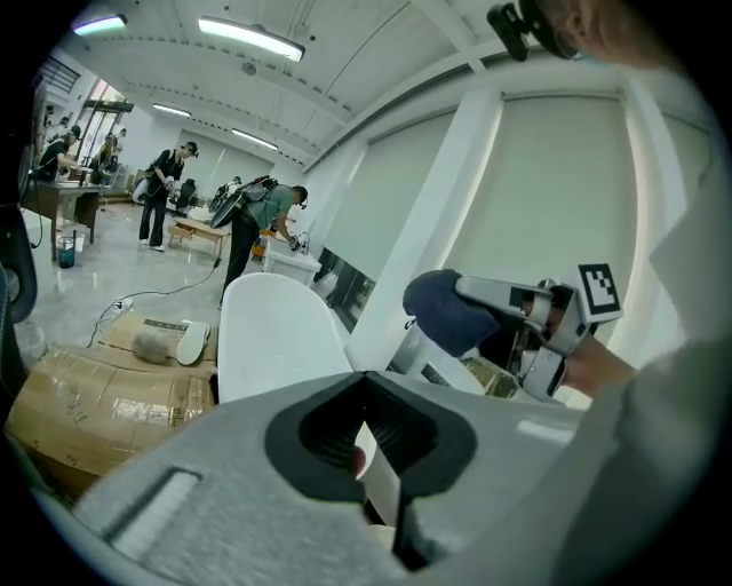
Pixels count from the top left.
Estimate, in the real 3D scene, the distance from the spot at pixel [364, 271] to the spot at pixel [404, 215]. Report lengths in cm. 53.9 cm.
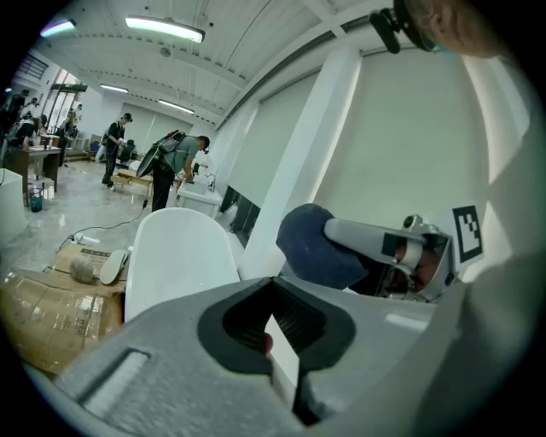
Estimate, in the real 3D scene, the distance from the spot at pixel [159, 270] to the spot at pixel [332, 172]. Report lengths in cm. 148.8 cm.
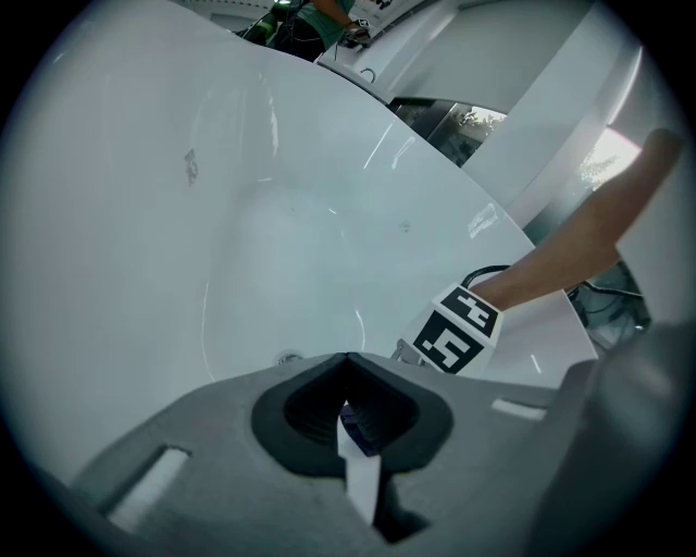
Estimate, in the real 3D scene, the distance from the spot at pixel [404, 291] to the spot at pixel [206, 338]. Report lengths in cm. 41.2 cm.
